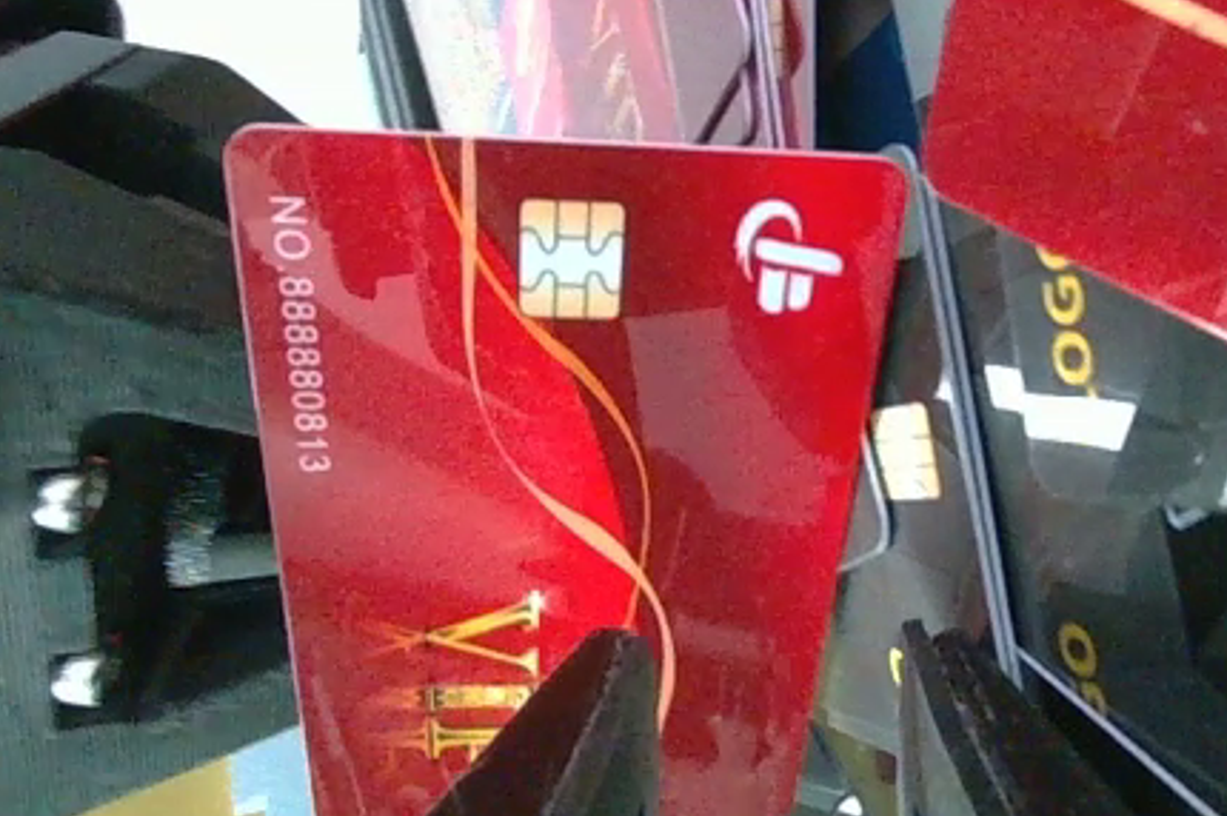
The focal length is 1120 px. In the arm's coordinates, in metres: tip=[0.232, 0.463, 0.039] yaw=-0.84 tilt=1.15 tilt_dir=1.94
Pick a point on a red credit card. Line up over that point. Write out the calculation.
Red credit card: at (549, 420)
Going straight down, the gripper lands at: (918, 665)
Offset right in the image ≈ -0.008 m
Offset up in the image ≈ 0.024 m
Image right, in the arm's axes = (cos(yaw), sin(yaw)) = (cos(-0.84), sin(-0.84)) = (0.667, -0.745)
Image up, in the arm's axes = (-sin(yaw), cos(yaw)) = (0.745, 0.667)
Move = offset right * image right + offset up * image up = -0.008 * (0.667, -0.745) + 0.024 * (0.745, 0.667) = (0.013, 0.022) m
New position = tip + move = (0.232, 0.463) + (0.013, 0.022) = (0.245, 0.485) m
Distance to move = sqrt(0.013^2 + 0.022^2) = 0.026 m
Lined up already (within 0.02 m)? 0.026 >= 0.02, so no
